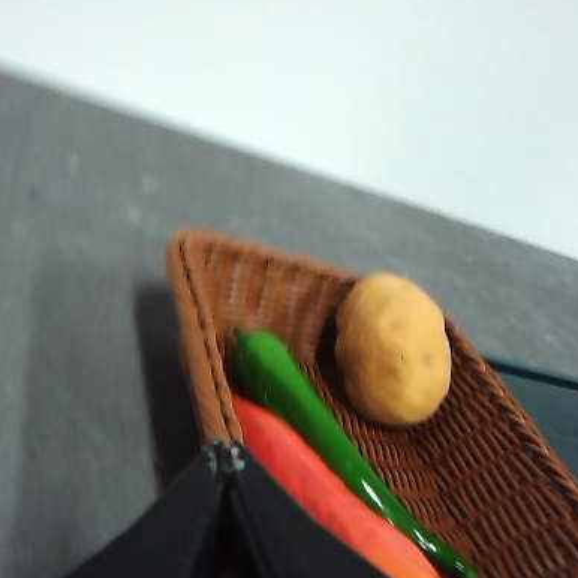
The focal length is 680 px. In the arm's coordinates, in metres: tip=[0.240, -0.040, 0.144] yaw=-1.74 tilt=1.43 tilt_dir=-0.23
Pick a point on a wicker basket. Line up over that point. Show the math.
Wicker basket: at (484, 478)
Spot straight below the gripper: below the picture
Offset right in the picture ≈ 0.183 m
Offset up in the picture ≈ 0.179 m
Picture right, in the arm's axes = (cos(yaw), sin(yaw)) = (cos(-1.74), sin(-1.74)) = (-0.168, -0.986)
Picture up, in the arm's axes = (-sin(yaw), cos(yaw)) = (0.986, -0.168)
Move = offset right · picture right + offset up · picture up = 0.183 · (-0.168, -0.986) + 0.179 · (0.986, -0.168) = (0.146, -0.211) m
Target = tip + move = (0.240, -0.040) + (0.146, -0.211) = (0.386, -0.251) m
Distance to move = √(0.146² + (-0.211)²) = 0.257 m
Lined up before moving (within 0.02 m)? 0.257 ≥ 0.02, so no
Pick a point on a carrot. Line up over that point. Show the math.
Carrot: at (334, 497)
Spot straight below the gripper: below the picture
Offset right in the picture ≈ 0.083 m
Offset up in the picture ≈ 0.118 m
Picture right, in the arm's axes = (cos(yaw), sin(yaw)) = (cos(-1.74), sin(-1.74)) = (-0.168, -0.986)
Picture up, in the arm's axes = (-sin(yaw), cos(yaw)) = (0.986, -0.168)
Move = offset right · picture right + offset up · picture up = 0.083 · (-0.168, -0.986) + 0.118 · (0.986, -0.168) = (0.102, -0.102) m
Target = tip + move = (0.240, -0.040) + (0.102, -0.102) = (0.342, -0.142) m
Distance to move = √(0.102² + (-0.102)²) = 0.144 m
Lined up before moving (within 0.02 m)? 0.144 ≥ 0.02, so no
